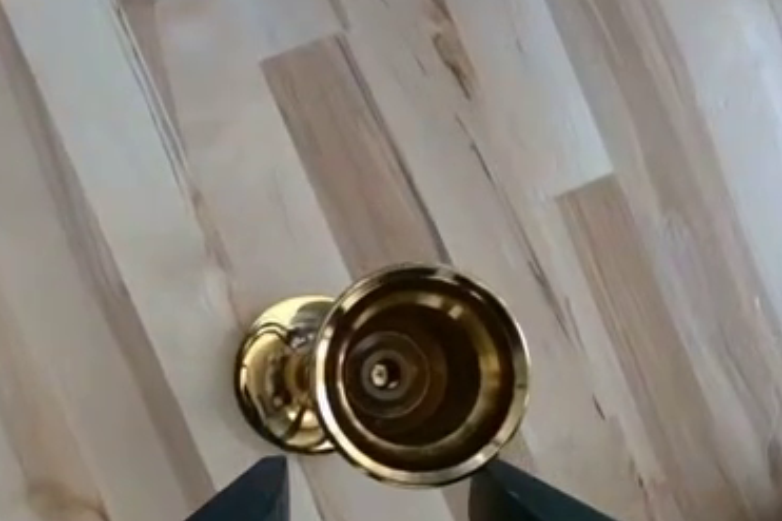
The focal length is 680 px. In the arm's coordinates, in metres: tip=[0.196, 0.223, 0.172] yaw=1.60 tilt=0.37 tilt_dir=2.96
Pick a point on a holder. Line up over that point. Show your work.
Holder: at (420, 374)
Going straight down, the gripper lands at: (394, 480)
Offset right in the picture ≈ 0.004 m
Offset up in the picture ≈ 0.017 m
Picture right, in the arm's axes = (cos(yaw), sin(yaw)) = (cos(1.60), sin(1.60)) = (-0.029, 1.000)
Picture up, in the arm's axes = (-sin(yaw), cos(yaw)) = (-1.000, -0.029)
Move = offset right × picture right + offset up × picture up = 0.004 × (-0.029, 1.000) + 0.017 × (-1.000, -0.029) = (-0.017, 0.004) m
New position = tip + move = (0.196, 0.223) + (-0.017, 0.004) = (0.179, 0.227) m
Length of the move = √((-0.017)² + 0.004²) = 0.017 m
Lined up before moving (within 0.02 m)? 0.017 < 0.02, so yes
